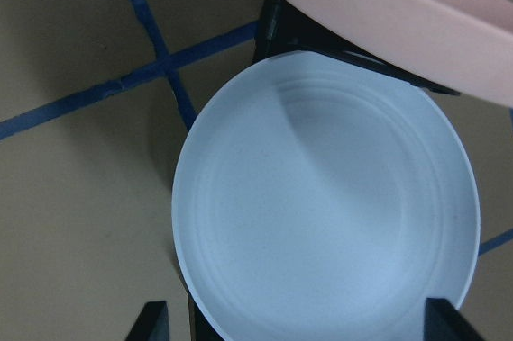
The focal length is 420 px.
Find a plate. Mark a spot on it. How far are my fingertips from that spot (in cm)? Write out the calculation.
Where the fingertips would meet: at (292, 310), depth ≈ 16.0 cm
Plate: at (325, 199), depth ≈ 26.8 cm
Ahead = object depth − fingertip depth = 26.8 − 16.0 = 10.8 cm
Right of the fingertips ≈ 2.9 cm
Down from the fingertips ≈ -3.2 cm
Total distance = √(ahead² + right² + down²) = √(10.8² + 2.9² + (-3.2)²) = 11.6 cm
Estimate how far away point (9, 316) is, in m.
0.25
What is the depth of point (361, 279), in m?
0.28
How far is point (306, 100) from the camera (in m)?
0.26
